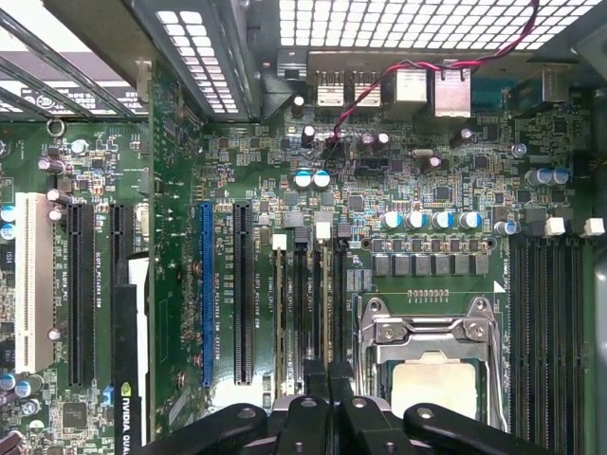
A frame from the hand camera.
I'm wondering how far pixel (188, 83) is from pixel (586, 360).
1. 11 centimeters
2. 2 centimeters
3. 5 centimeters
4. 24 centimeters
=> 4
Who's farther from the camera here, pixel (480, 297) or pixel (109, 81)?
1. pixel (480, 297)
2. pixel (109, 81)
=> 1
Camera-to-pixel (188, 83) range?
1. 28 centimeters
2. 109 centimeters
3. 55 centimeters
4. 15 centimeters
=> 4
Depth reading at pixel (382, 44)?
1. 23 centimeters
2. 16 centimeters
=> 2
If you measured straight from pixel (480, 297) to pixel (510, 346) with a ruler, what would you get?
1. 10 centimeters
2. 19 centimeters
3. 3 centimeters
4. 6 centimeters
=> 3
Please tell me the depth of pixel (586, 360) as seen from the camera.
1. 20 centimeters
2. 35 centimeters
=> 1
